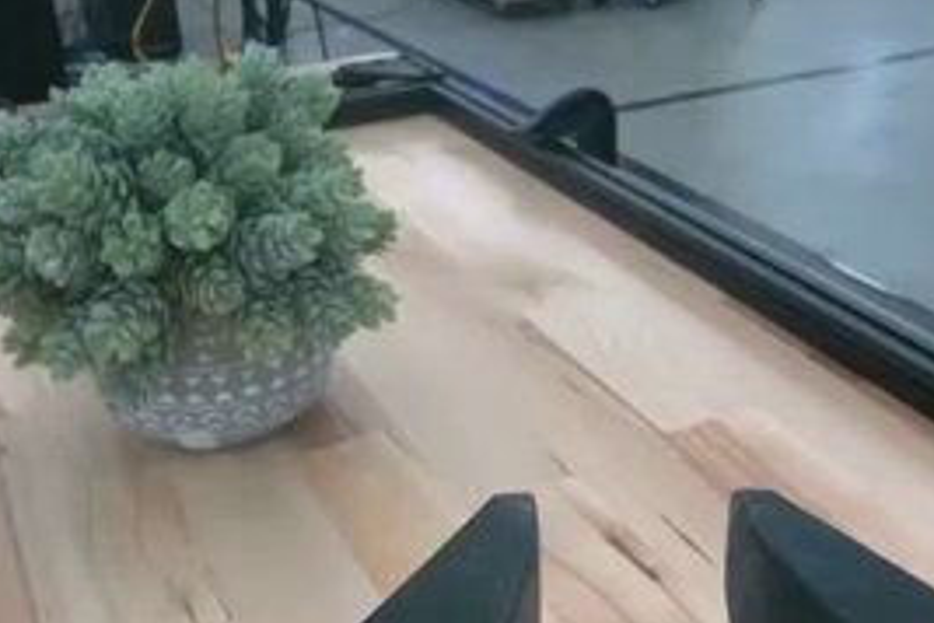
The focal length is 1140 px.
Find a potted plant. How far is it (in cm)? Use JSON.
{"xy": [166, 222], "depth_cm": 35.3}
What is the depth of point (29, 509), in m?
0.400
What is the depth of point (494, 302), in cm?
54.1
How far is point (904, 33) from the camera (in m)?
4.076
